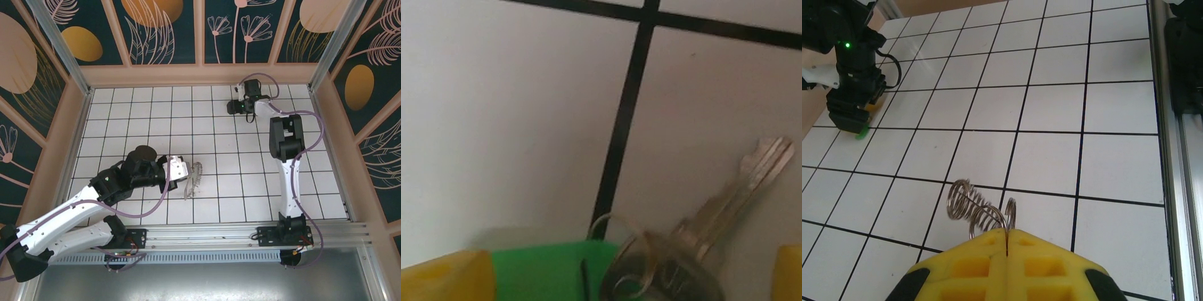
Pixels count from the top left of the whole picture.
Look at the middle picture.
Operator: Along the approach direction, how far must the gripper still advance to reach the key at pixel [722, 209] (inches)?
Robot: Approximately 0.3 in.
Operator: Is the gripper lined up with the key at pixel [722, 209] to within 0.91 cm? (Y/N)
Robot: N.
